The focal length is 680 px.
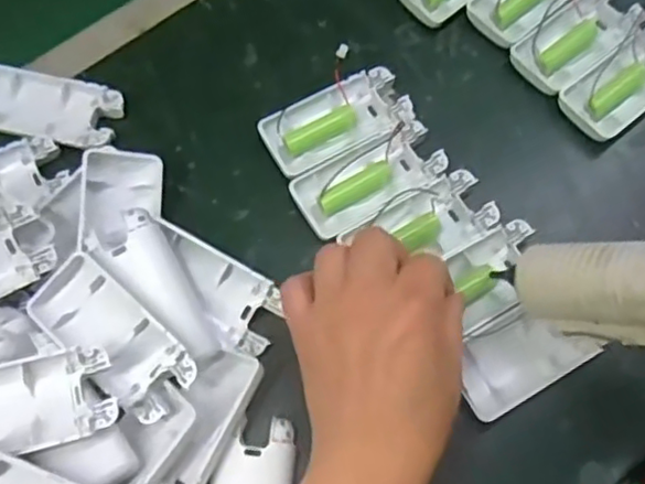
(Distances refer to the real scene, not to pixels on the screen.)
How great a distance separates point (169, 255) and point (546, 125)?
0.261 m

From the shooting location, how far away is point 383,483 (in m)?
0.297

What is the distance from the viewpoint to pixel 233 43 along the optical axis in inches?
18.82

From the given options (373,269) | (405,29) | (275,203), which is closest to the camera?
(373,269)

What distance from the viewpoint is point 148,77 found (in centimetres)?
46.7

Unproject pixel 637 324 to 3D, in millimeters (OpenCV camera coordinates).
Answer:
(149, 39, 319)

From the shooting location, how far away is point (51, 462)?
33.3 centimetres

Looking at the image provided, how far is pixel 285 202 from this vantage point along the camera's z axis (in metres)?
0.431

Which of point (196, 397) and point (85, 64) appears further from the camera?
point (85, 64)

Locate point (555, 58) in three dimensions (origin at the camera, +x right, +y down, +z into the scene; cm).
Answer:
(15.7, -12.4, 45.8)

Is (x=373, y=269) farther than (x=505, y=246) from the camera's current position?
No

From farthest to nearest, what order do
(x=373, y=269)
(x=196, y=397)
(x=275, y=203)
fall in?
(x=275, y=203) > (x=196, y=397) > (x=373, y=269)

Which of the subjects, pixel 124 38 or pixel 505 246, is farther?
pixel 124 38

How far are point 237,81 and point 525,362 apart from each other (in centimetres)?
26.2

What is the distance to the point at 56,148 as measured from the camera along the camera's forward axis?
43.4 centimetres

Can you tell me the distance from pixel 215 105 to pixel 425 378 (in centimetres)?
24.4

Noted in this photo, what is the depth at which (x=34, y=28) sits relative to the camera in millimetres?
633

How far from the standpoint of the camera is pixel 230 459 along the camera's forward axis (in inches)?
14.24

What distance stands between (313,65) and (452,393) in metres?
0.253

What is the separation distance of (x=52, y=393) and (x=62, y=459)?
34 mm

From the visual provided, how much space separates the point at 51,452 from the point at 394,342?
17.6 cm

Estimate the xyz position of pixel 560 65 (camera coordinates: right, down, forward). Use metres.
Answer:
(0.160, -0.119, 0.456)

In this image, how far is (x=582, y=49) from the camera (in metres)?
0.461
